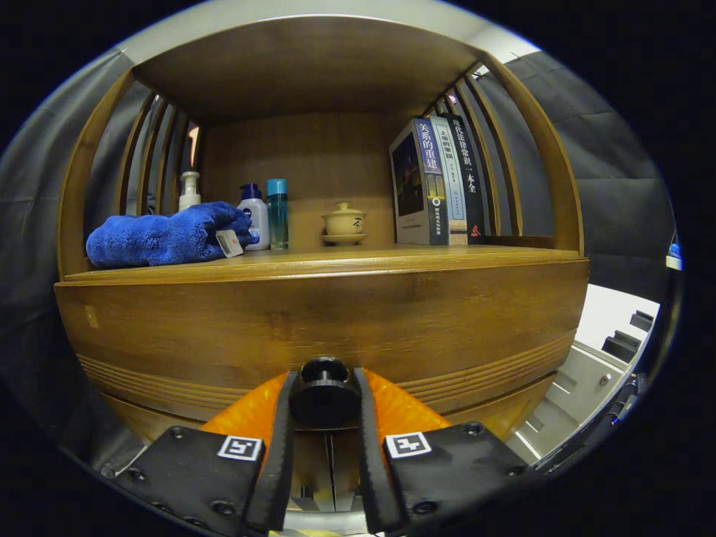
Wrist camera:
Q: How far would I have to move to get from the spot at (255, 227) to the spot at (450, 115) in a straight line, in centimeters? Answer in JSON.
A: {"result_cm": 43.2}
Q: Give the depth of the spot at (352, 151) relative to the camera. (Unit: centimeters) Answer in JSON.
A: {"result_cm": 49.5}
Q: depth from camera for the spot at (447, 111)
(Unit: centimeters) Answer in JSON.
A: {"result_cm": 38.1}
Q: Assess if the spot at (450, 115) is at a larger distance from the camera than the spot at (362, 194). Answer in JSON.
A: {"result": false}
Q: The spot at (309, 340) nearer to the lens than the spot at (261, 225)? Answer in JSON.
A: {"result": true}
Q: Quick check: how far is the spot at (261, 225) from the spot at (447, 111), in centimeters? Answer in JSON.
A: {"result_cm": 46.8}
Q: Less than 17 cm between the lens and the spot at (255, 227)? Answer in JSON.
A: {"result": false}
